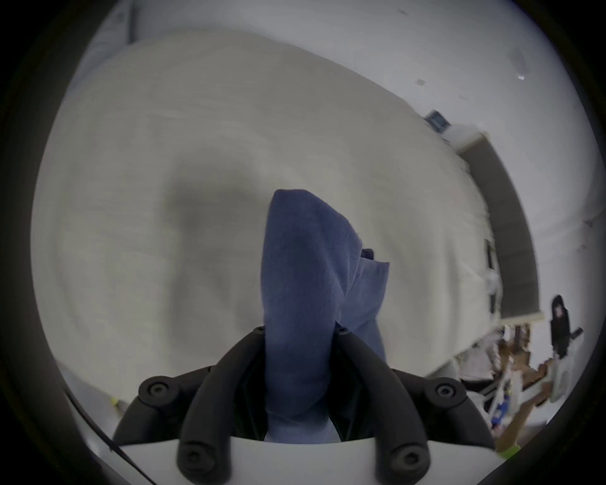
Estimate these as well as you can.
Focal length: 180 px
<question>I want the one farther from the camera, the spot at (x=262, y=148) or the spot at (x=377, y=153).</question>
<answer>the spot at (x=377, y=153)</answer>
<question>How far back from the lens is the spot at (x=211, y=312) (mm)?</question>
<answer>163 millimetres</answer>
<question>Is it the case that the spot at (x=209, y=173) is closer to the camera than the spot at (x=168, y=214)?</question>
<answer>nope</answer>
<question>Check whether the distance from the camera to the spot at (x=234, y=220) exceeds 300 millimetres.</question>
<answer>nope</answer>
